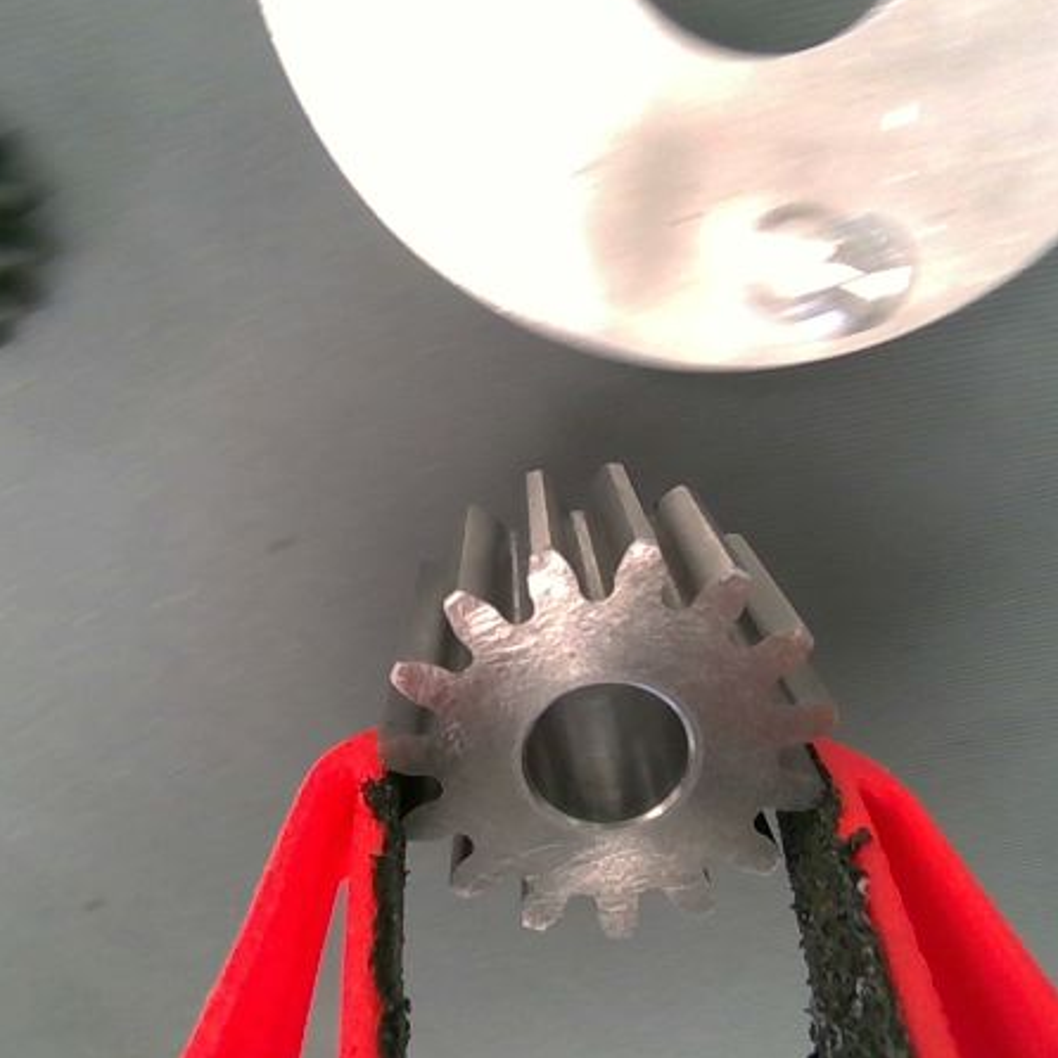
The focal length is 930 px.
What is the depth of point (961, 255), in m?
0.128
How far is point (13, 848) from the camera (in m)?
0.178
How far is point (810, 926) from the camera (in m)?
0.083
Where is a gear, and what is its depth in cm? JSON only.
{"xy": [629, 762], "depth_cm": 8.9}
